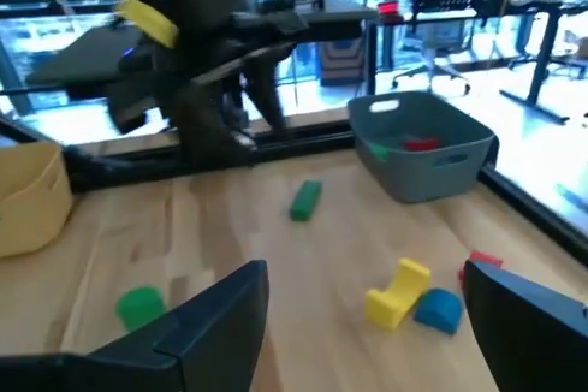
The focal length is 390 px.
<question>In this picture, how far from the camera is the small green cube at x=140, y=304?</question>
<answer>Approximately 0.332 meters.</answer>
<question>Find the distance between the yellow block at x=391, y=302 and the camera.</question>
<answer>Approximately 0.328 meters.</answer>
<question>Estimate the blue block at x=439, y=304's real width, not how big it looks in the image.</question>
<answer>Approximately 0.037 meters.</answer>
